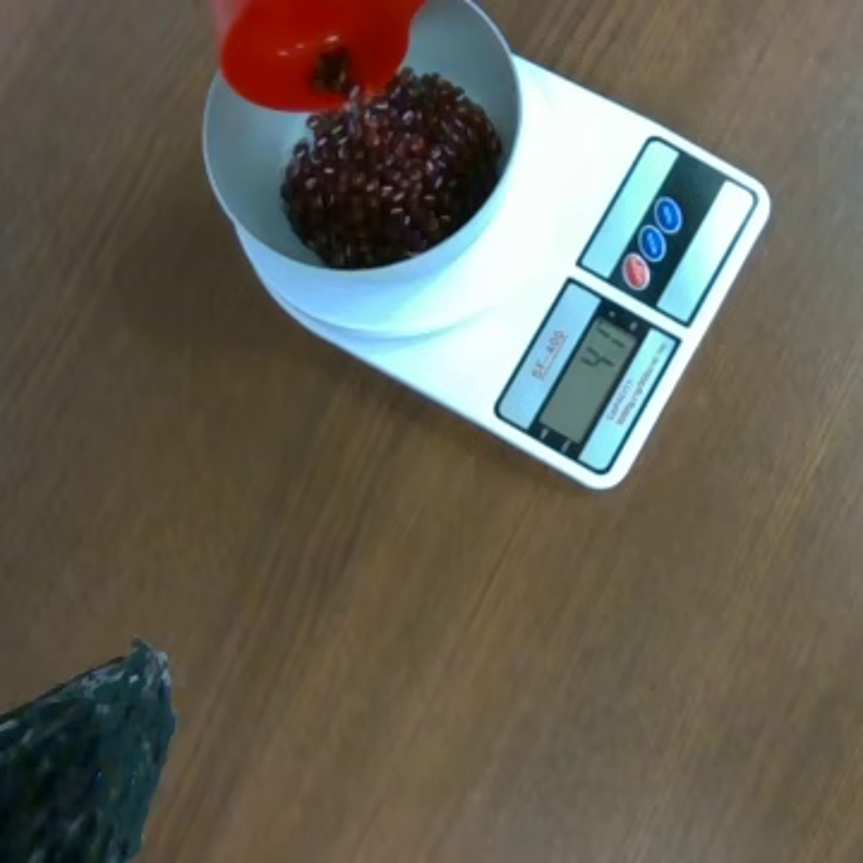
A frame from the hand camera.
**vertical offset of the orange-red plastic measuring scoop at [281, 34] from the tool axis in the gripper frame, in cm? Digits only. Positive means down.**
-7.8

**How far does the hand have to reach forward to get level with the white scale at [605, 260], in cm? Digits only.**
26.5

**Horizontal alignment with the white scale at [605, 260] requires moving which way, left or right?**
right

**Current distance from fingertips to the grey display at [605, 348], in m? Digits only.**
0.250

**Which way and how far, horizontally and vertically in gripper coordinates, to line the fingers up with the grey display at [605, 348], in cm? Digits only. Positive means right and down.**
2.6, 4.2

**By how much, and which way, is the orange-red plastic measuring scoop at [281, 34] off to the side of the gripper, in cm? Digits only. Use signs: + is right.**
-8.0

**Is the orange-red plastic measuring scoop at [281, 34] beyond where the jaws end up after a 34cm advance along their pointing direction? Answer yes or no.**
No

